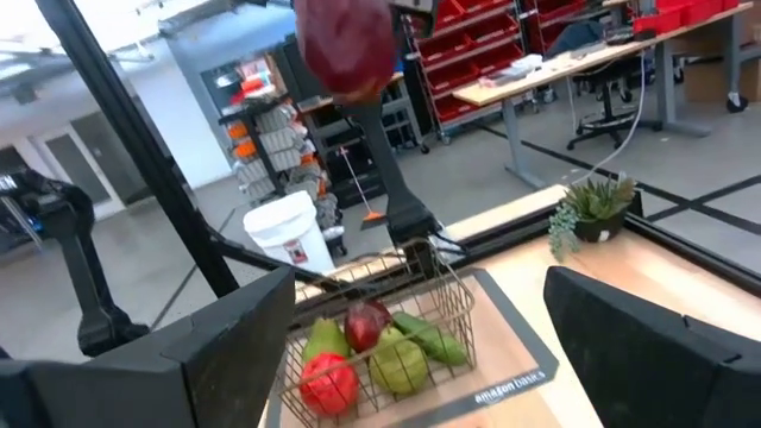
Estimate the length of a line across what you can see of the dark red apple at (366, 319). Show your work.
Real size: about 7.8 cm
Endpoints: (350, 345), (378, 302)
Size in pixels = sqrt((378 - 350)^2 + (345 - 302)^2) = 51 px
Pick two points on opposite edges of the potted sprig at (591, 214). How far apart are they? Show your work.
Real size: about 10.9 cm
Endpoints: (578, 184), (603, 241)
Size in pixels = sqrt((603 - 578)^2 + (241 - 184)^2) = 62 px
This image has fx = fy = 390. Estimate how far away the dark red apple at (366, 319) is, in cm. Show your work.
Distance from the camera = focal length * real size / size in pixels = 390 * 7.8 / 51 = 59.6 cm
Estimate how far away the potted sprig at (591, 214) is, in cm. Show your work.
Distance from the camera = focal length * real size / size in pixels = 390 * 10.9 / 62 = 68.6 cm
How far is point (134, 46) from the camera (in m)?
4.804
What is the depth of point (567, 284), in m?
0.094
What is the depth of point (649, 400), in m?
0.070
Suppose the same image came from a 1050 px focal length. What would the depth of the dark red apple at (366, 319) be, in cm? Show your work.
Distance from the camera = focal length * real size / size in pixels = 1050 * 7.8 / 51 = 160.6 cm
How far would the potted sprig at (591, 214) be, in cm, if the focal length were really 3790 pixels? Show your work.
Distance from the camera = focal length * real size / size in pixels = 3790 * 10.9 / 62 = 666.3 cm
